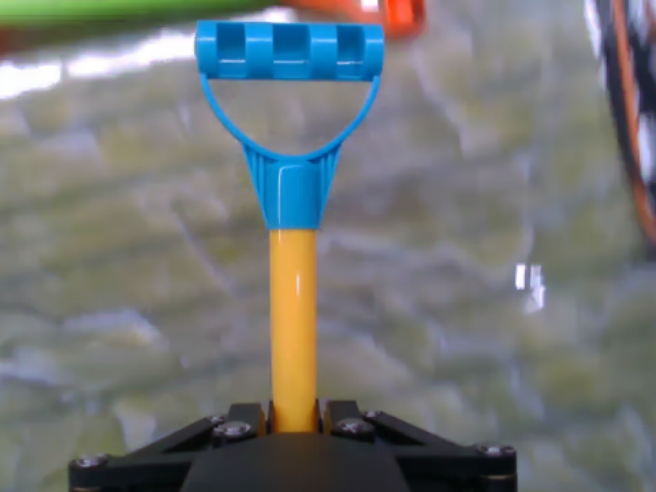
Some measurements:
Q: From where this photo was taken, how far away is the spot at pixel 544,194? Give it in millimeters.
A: 413 mm
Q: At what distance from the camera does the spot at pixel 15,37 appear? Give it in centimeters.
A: 41.9 cm
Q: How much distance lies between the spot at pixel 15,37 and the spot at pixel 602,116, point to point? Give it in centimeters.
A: 40.5 cm
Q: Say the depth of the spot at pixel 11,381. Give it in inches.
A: 14.4 in
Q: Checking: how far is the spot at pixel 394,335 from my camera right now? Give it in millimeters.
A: 385 mm
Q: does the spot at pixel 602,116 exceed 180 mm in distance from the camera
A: yes
